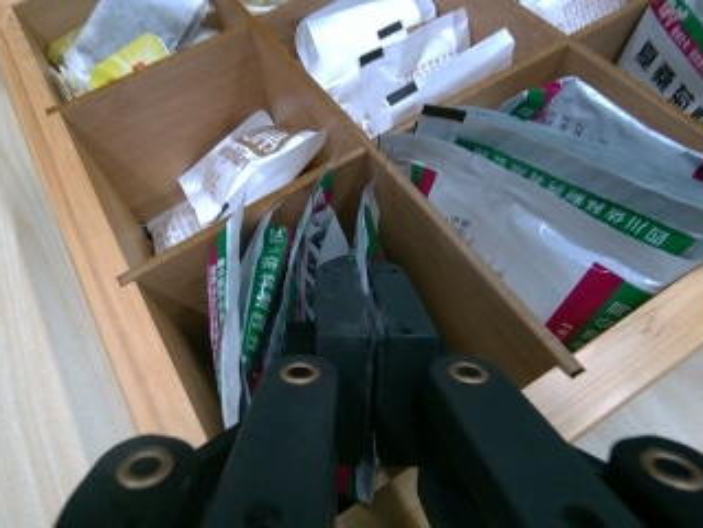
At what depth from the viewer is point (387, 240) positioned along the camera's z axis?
5.29 inches

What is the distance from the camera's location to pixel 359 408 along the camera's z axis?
79 mm

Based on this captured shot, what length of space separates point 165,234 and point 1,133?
0.150 meters

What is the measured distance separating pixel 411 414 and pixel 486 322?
4.3cm

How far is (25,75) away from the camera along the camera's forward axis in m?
0.147

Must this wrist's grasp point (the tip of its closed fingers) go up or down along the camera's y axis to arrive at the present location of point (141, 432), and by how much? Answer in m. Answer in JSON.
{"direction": "down", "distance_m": 0.027}

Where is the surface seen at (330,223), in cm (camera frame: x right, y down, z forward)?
(-0.6, -1.0, 12.1)

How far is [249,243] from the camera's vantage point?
0.116m

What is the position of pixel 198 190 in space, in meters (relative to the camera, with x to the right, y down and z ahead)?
(-0.059, -0.029, 0.181)

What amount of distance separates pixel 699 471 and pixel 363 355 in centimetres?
4.3

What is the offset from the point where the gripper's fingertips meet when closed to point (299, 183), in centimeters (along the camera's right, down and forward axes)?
(-1.3, -2.6, 0.6)

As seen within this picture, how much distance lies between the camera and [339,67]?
0.540 feet

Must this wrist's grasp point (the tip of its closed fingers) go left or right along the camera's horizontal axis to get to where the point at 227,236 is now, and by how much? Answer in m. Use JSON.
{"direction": "left", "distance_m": 0.029}

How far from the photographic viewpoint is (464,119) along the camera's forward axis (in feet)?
0.383

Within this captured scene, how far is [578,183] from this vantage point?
0.119 metres

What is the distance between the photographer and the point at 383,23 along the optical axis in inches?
6.74

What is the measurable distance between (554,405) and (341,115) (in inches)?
3.44

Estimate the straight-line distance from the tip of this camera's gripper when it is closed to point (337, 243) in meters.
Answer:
0.016

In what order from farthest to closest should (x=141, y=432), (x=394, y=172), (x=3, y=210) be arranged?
(x=3, y=210), (x=394, y=172), (x=141, y=432)

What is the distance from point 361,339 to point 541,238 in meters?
0.064

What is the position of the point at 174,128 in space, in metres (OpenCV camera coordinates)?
(-0.064, -0.049, 0.168)

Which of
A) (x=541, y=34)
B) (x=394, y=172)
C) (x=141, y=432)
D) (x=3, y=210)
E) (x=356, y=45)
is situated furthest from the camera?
(x=3, y=210)

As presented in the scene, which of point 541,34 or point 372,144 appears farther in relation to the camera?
point 541,34

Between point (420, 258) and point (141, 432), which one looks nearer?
point (141, 432)

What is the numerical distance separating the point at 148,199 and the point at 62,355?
70 millimetres

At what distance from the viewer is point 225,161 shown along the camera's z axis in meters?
0.160

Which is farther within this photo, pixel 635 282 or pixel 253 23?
pixel 253 23
